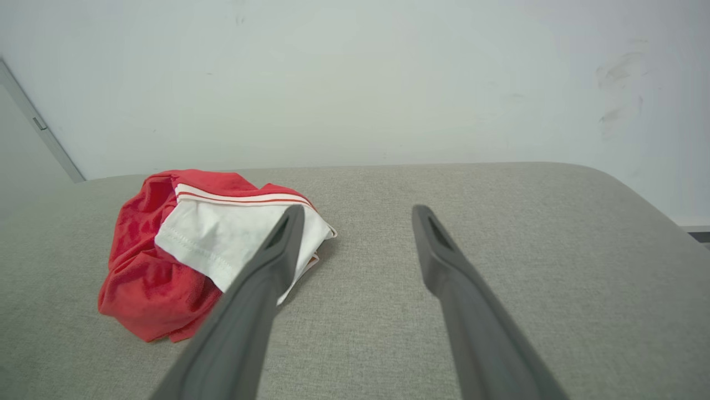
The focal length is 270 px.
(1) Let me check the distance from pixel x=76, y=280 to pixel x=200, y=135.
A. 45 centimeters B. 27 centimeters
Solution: A
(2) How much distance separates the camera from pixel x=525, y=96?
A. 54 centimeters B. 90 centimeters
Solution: A
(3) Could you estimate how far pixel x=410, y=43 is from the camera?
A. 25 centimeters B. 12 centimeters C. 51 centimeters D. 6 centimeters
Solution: C
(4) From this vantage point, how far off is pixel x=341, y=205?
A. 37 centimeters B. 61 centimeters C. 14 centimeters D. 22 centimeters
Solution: A
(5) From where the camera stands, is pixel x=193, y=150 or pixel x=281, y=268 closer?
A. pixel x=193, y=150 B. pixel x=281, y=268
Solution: B
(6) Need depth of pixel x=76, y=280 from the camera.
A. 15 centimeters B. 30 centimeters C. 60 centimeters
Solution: B
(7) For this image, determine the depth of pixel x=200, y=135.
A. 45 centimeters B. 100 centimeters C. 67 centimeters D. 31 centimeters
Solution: C
